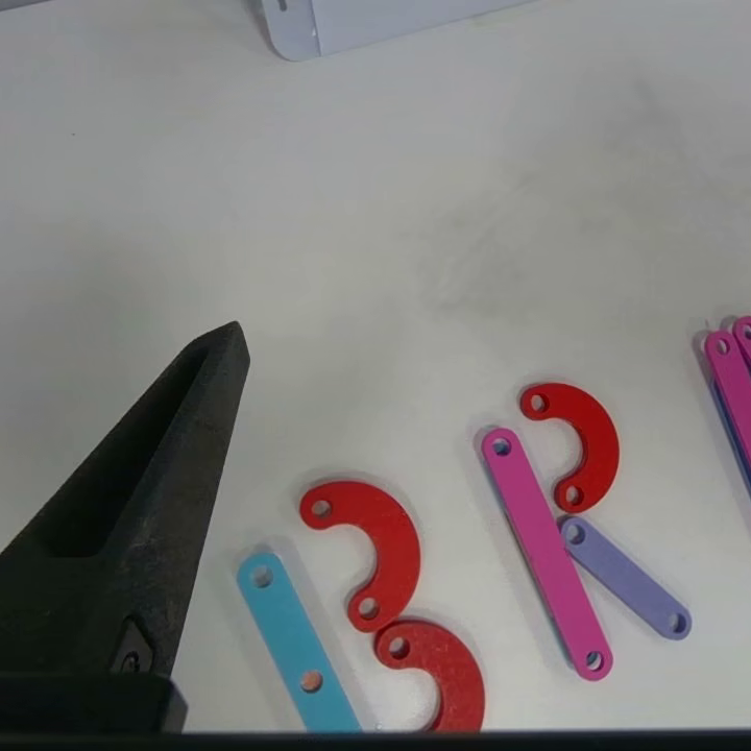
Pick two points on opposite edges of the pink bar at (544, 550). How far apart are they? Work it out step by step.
Real size ~ 13.1 cm
Edge pixels: (493, 429), (599, 679)
Size in pixels = sqrt((599 - 493)**2 + (679 - 429)**2) = 272 px
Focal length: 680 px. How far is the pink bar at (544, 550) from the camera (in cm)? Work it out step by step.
Distance from the camera = focal length * real size / size in pixels = 680 * 13.1 / 272 = 32.8 cm
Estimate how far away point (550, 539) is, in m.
0.33
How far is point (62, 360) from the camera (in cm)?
30.5
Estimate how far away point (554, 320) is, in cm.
36.9
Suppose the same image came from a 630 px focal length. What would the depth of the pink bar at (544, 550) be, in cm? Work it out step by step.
Distance from the camera = focal length * real size / size in pixels = 630 * 13.1 / 272 = 30.3 cm
